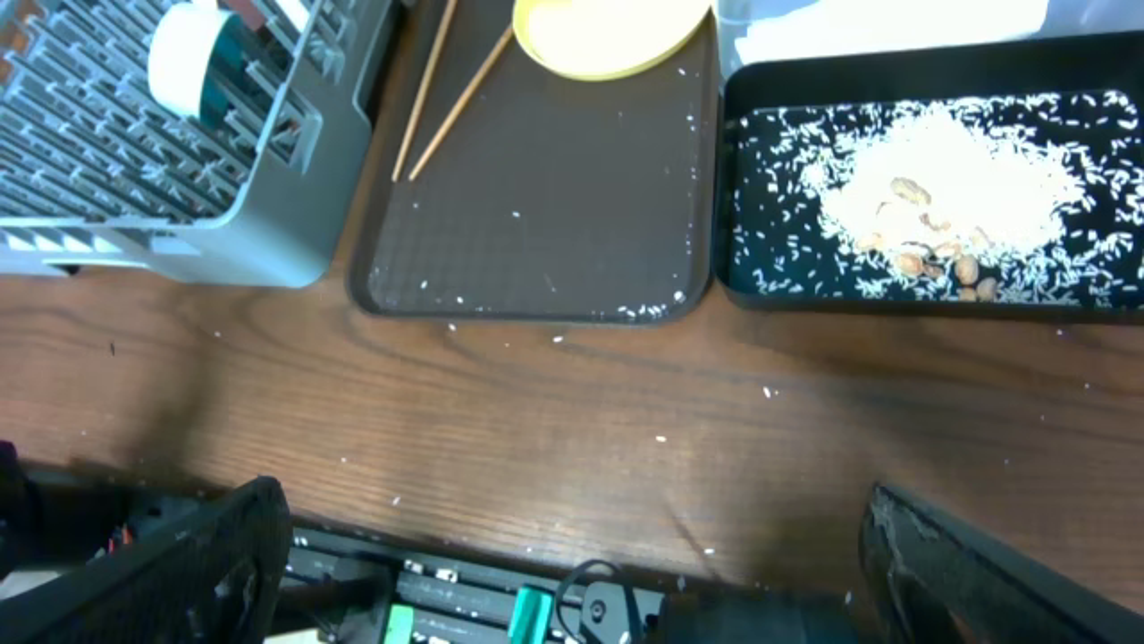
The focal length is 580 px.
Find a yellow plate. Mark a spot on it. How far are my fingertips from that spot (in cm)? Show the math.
Where the fingertips would meet: pixel (565, 532), depth ≈ 9.5 cm
Yellow plate: pixel (594, 38), depth ≈ 51.5 cm
Forward = object depth - fingertip depth = 51.5 - 9.5 = 42.0 cm
Right of the fingertips ≈ 2.5 cm
Down from the fingertips ≈ -28.5 cm
Distance = sqrt(forward^2 + right^2 + down^2) = sqrt(42.0^2 + 2.5^2 + (-28.5)^2) = 50.8 cm
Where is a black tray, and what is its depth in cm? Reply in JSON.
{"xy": [1069, 68], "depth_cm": 37.5}
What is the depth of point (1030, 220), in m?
0.358
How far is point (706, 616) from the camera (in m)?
0.213
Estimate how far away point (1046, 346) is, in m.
0.334
